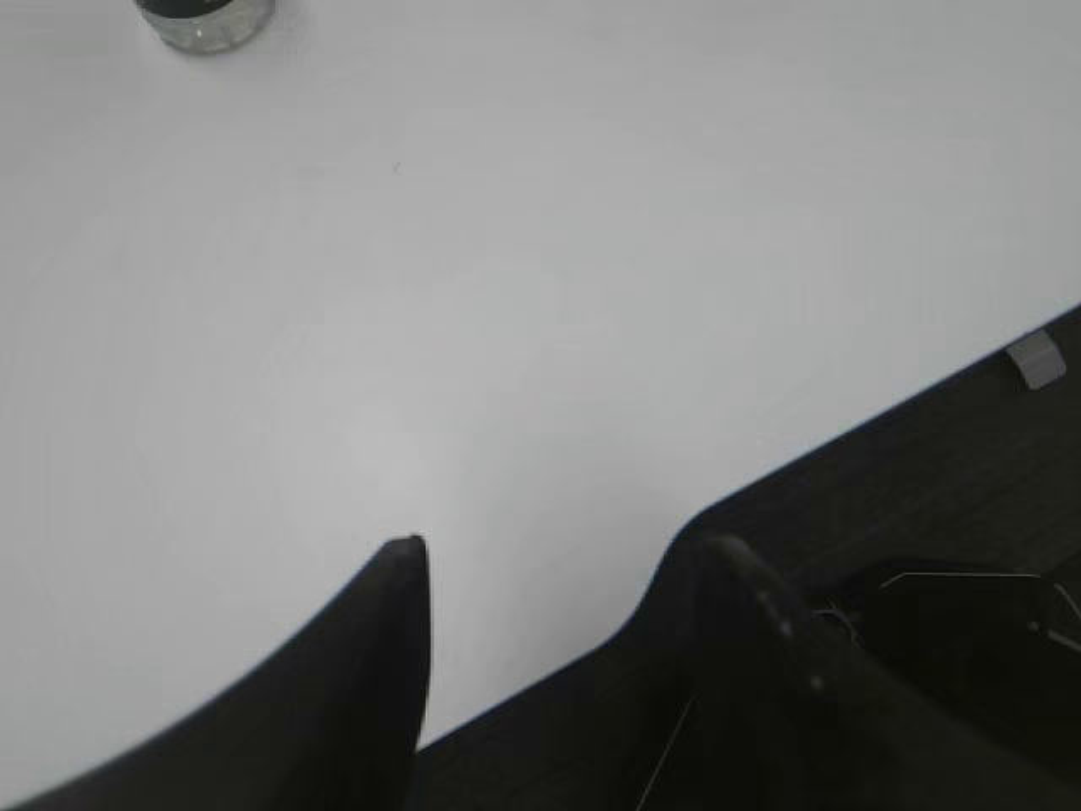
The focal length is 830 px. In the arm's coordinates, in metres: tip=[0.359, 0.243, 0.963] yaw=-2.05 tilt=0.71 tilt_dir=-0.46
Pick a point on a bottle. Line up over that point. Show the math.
Bottle: pixel (196, 26)
Where the gripper would land: (554, 639)
Offset right in the picture ≈ -0.162 m
Offset up in the picture ≈ 0.260 m
Picture right, in the arm's axes = (cos(yaw), sin(yaw)) = (cos(-2.05), sin(-2.05)) = (-0.461, -0.887)
Picture up, in the arm's axes = (-sin(yaw), cos(yaw)) = (0.887, -0.461)
Move = offset right * picture right + offset up * picture up = -0.162 * (-0.461, -0.887) + 0.260 * (0.887, -0.461) = (0.305, 0.024) m
Target = tip + move = (0.359, 0.243) + (0.305, 0.024) = (0.664, 0.267) m
Length of the move = sqrt(0.305^2 + 0.024^2) = 0.306 m
Lined up already (within 0.02 m)? 0.306 >= 0.02, so no
